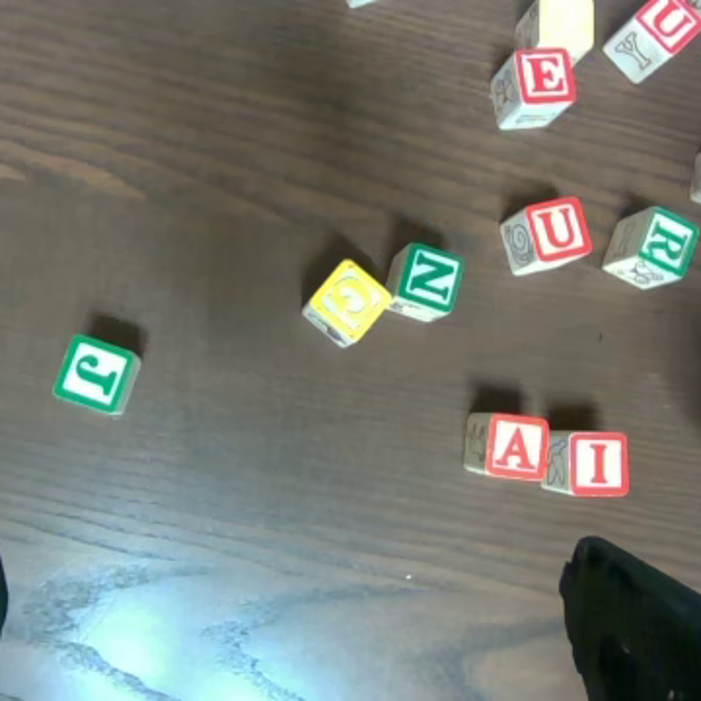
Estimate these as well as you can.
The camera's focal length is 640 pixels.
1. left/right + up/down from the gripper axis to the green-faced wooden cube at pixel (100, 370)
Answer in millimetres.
82mm to the left, 64mm down
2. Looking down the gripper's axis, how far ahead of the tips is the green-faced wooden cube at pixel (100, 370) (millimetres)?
185mm
